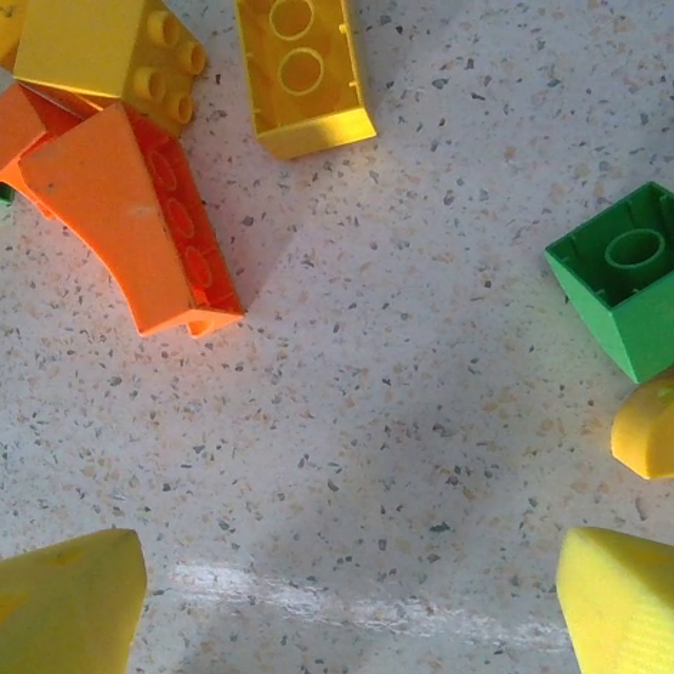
Q1. The green block at [651, 272]: lateral and vertical shift needed to align the TCP?
A1. 71 mm to the right; 31 mm up

Q2. Where along the depth axis is the green block at [651, 272], counting from the camera?
A2. roughly 130 mm

